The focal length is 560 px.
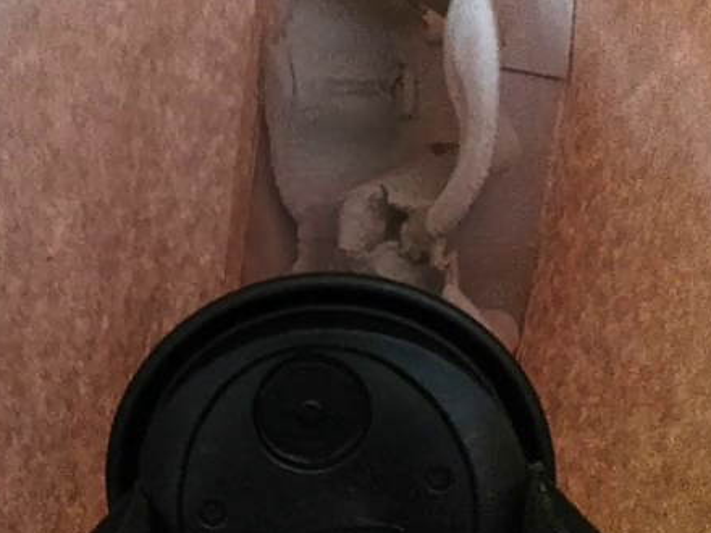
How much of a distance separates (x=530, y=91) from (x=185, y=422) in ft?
0.568

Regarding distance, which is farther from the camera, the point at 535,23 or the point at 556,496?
the point at 535,23

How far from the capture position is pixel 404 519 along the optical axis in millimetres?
87

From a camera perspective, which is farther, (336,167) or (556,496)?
(336,167)

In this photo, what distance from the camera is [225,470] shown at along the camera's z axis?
0.088 metres

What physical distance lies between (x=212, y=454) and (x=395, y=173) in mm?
137

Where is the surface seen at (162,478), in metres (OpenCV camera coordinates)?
(-0.032, 0.037, 0.087)

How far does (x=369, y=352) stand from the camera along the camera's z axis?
0.093m

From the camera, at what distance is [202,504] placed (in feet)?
0.283

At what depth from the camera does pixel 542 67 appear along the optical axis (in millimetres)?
197

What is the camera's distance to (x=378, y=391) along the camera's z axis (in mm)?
92

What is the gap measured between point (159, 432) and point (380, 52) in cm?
15.4

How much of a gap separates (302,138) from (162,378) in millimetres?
128

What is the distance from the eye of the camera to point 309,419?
91 mm

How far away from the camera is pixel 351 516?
8.7cm

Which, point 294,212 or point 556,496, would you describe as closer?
point 556,496

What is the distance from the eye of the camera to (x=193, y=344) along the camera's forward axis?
0.309ft

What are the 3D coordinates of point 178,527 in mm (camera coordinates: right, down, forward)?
(-29, 44, 83)

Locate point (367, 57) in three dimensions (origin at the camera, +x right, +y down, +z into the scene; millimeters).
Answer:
(5, -76, 193)

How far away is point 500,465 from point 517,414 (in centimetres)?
1.2

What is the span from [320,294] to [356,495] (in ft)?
0.115
